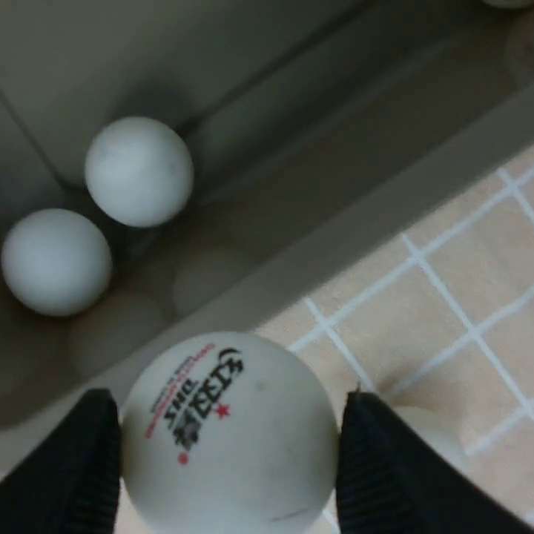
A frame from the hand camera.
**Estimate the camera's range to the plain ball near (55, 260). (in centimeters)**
23.9 centimeters

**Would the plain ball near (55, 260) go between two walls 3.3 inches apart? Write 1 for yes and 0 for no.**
1

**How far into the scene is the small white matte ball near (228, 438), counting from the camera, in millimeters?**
102 millimeters

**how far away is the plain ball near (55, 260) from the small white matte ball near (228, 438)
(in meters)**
0.152 meters

